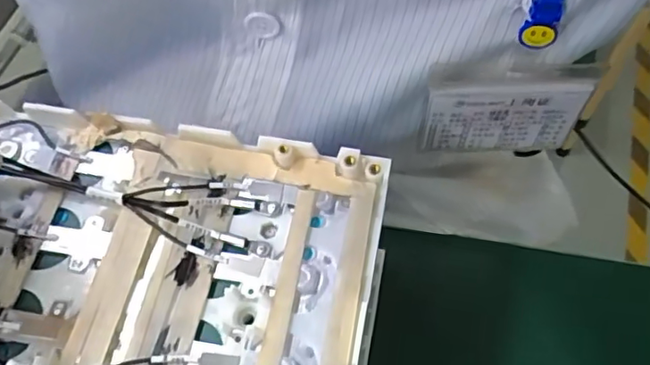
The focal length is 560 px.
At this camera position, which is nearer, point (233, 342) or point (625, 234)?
point (233, 342)

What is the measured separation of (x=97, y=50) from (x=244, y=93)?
0.291 feet

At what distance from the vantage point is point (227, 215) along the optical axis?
28.2 cm

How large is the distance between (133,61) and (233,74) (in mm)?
63

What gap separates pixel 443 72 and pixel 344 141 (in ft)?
0.235

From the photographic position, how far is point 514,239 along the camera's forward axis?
1.421 feet

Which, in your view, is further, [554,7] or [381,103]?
[381,103]

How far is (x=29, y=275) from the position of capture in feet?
0.908

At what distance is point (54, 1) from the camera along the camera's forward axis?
30.1cm

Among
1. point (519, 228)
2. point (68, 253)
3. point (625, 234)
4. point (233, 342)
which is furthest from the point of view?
point (625, 234)

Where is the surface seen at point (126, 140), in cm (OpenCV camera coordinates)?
(-10.4, -2.2, 30.4)

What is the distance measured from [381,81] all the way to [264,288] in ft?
0.429

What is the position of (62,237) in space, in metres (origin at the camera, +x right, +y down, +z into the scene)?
(-0.128, 0.027, 0.285)

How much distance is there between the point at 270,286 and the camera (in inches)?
10.40

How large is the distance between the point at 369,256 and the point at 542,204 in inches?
9.63

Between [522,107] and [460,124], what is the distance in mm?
38

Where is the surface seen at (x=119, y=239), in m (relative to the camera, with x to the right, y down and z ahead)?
(-0.098, 0.027, 0.279)

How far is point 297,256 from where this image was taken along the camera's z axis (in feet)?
0.881

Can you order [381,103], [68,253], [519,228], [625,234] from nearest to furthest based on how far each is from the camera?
[68,253]
[381,103]
[519,228]
[625,234]

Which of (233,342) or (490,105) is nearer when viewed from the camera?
(233,342)

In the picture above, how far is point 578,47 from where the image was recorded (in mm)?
278

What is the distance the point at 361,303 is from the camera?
25.6 cm

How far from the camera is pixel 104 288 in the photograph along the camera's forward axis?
0.269 m
